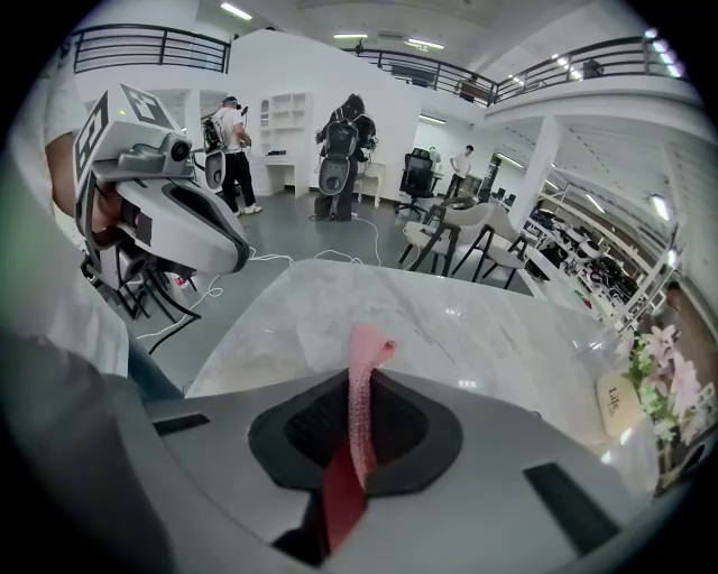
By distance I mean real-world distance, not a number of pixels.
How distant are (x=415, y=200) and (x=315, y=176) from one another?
1.98 m

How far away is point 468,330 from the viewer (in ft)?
0.68

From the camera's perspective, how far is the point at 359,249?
1747 mm

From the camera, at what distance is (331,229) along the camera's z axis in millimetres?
2003

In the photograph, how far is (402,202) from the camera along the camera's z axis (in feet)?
10.12

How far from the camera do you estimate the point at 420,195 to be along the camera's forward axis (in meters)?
2.70

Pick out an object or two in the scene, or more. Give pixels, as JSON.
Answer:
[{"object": "pink cloth", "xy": [367, 342]}]

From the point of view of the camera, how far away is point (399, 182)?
2.85 metres

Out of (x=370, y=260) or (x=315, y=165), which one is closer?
(x=370, y=260)

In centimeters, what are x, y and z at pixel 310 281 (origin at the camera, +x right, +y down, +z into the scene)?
(-7.5, -0.5, 23.8)

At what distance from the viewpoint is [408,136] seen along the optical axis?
2.32 meters

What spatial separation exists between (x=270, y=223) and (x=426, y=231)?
185.9 cm

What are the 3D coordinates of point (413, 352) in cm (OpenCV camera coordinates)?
(5.7, 7.5, 17.7)

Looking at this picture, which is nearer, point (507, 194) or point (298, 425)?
point (298, 425)

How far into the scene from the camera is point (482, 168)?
3.40 metres

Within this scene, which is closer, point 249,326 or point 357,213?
point 249,326

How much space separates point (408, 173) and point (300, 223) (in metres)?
2.17

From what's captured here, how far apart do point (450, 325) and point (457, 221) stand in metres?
1.20
